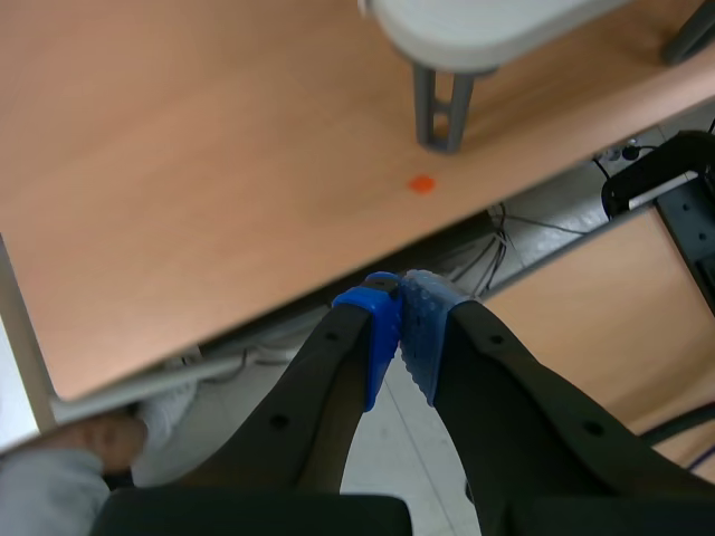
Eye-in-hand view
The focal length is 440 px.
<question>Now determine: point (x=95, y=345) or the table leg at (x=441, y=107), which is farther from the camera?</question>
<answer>Probably point (x=95, y=345).</answer>
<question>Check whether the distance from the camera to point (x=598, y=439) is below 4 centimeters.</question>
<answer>No.</answer>
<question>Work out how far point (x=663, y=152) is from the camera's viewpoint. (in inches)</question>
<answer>Somewhere near 16.9 inches.</answer>
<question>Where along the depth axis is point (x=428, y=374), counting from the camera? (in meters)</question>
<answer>The camera is 0.115 meters from point (x=428, y=374).</answer>
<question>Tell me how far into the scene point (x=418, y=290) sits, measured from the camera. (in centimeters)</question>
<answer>Point (x=418, y=290) sits about 11.8 centimeters away.</answer>
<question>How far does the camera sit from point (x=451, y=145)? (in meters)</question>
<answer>I'd estimate 0.437 meters.</answer>
